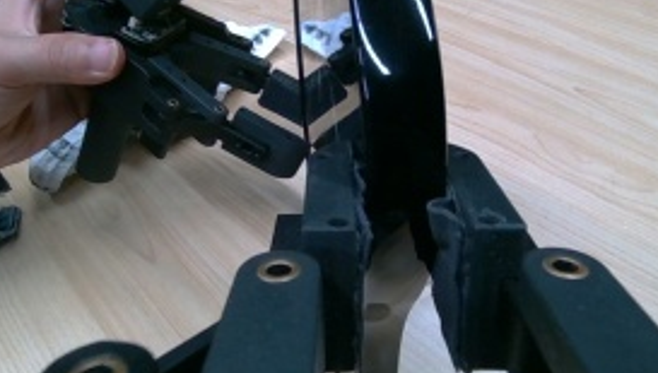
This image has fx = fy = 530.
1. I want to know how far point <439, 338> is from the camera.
About 26.0 cm
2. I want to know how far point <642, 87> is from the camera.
About 36.3 cm
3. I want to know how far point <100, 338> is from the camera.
About 28.2 cm
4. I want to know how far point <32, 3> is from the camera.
About 24.5 cm
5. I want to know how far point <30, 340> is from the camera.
About 28.9 cm
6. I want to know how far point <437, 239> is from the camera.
About 8.6 cm
